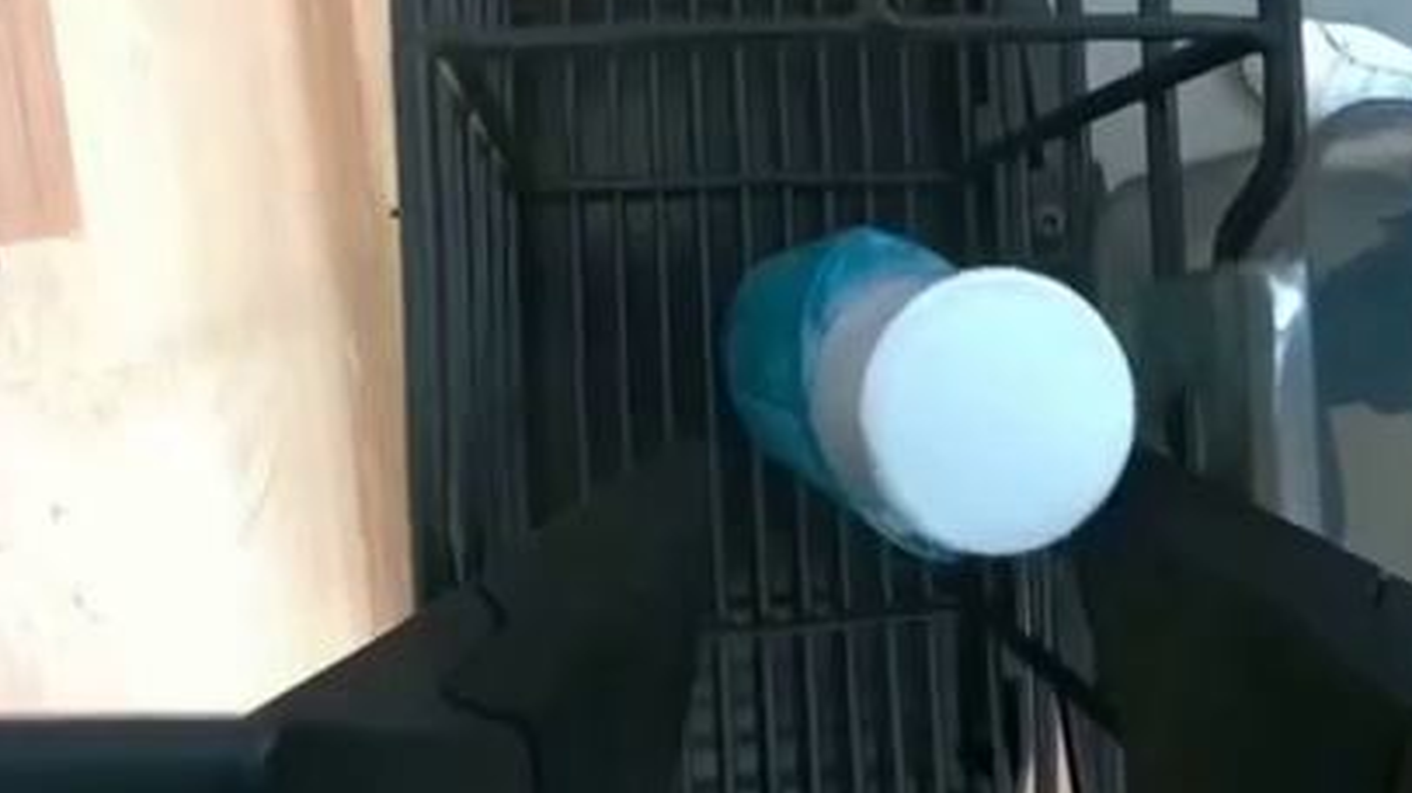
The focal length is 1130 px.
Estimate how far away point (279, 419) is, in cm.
17.1
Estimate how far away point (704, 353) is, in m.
0.18
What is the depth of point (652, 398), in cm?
17.8
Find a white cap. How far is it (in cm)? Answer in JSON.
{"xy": [982, 450], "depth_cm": 8.4}
